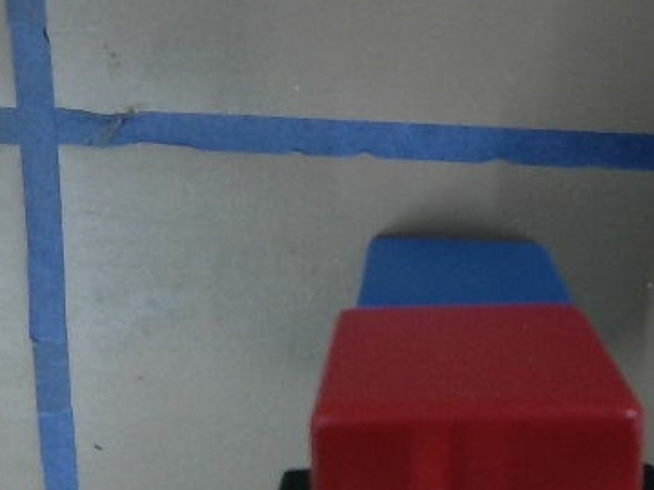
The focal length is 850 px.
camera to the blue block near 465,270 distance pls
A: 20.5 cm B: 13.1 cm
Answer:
A
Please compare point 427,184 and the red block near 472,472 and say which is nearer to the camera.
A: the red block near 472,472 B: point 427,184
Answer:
A
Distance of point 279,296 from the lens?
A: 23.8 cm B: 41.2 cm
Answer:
A
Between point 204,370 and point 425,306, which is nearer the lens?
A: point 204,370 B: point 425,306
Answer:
B
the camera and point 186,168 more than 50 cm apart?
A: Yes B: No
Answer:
B
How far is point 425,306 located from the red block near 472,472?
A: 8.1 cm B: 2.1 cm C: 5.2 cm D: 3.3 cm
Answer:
C
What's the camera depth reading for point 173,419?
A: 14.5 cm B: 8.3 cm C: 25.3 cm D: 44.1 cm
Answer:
C
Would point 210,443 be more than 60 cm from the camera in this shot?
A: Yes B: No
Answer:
B
